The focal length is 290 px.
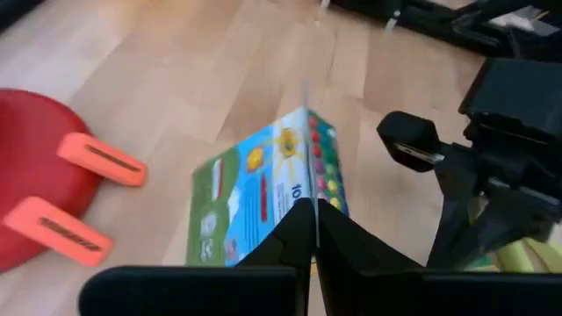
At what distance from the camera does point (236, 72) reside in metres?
0.326

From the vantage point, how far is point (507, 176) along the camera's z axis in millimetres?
180

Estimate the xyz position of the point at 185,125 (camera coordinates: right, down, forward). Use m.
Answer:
(-0.095, -0.034, 0.275)

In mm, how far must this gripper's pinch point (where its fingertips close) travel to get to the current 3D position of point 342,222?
28

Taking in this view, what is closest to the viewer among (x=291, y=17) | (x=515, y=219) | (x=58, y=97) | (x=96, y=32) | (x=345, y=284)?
(x=345, y=284)

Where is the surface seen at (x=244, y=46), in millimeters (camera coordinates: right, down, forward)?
(-49, -142, 353)

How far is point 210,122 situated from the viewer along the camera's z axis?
0.283m

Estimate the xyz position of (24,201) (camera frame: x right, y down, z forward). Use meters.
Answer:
(-0.163, 0.025, 0.176)

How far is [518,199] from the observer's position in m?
0.168

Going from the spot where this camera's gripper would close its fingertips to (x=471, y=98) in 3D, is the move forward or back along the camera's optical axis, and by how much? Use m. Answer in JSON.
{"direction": "forward", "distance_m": 0.047}

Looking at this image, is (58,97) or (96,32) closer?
(58,97)

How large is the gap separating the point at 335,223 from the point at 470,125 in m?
0.172

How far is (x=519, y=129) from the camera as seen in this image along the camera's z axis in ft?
0.512

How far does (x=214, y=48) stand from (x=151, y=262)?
0.248m

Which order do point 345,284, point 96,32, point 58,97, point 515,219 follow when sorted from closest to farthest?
1. point 345,284
2. point 515,219
3. point 58,97
4. point 96,32

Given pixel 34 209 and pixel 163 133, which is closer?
pixel 34 209

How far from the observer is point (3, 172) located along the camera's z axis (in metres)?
0.193

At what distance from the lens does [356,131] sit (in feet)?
1.039

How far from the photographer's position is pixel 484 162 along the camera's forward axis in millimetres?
188

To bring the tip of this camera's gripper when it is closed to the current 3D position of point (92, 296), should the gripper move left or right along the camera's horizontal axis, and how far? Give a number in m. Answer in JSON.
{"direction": "left", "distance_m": 0.035}

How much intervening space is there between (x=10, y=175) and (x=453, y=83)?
0.493m

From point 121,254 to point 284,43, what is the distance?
0.992 ft

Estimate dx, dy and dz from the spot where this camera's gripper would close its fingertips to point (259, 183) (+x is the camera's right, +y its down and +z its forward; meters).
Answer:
(-0.022, -0.009, 0.026)

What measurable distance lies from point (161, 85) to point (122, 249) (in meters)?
0.168

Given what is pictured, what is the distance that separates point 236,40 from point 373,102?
18.7 cm

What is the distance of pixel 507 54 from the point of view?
1.400 feet

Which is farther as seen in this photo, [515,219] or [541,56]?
[541,56]
